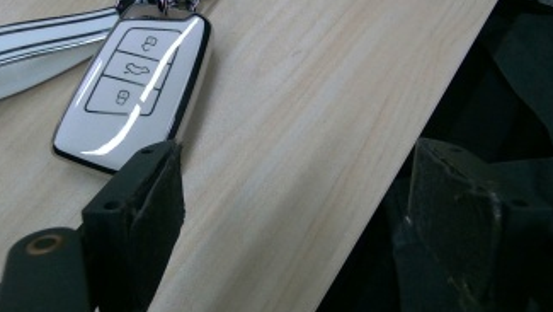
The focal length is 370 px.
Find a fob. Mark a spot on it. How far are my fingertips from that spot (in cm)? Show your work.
Where the fingertips would meet: at (300, 161), depth ≈ 11.4 cm
Fob: at (131, 101), depth ≈ 12.6 cm
Forward = object depth − fingertip depth = 12.6 − 11.4 = 1.2 cm
Right of the fingertips ≈ -5.6 cm
Down from the fingertips ≈ -1.9 cm
Straight-line distance = √(forward² + right² + down²) = √(1.2² + (-5.6)² + (-1.9)²) = 6.0 cm
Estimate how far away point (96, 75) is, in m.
0.13
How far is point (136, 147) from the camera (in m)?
0.12
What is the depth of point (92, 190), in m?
0.13
